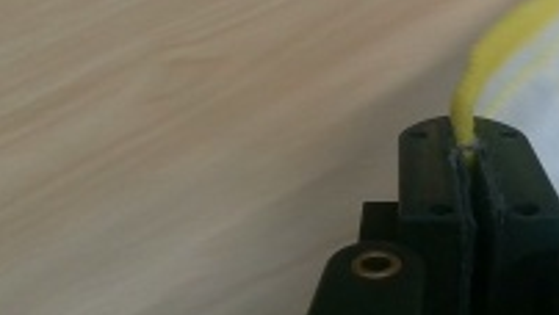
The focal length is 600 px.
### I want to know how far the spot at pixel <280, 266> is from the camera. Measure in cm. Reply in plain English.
The estimated depth of the spot at pixel <280, 266> from the camera is 14.9 centimetres.

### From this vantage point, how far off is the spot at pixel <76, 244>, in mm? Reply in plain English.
The depth of the spot at pixel <76, 244> is 159 millimetres.

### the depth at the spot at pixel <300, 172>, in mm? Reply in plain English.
In this image, the depth of the spot at pixel <300, 172> is roughly 158 millimetres.

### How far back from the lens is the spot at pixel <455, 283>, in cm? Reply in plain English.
Seen from the camera, the spot at pixel <455, 283> lies at a depth of 7.7 centimetres.

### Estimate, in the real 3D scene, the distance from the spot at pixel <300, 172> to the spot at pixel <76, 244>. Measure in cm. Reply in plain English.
The distance separating the spot at pixel <300, 172> and the spot at pixel <76, 244> is roughly 5.7 centimetres.

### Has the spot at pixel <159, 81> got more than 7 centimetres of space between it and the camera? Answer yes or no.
yes

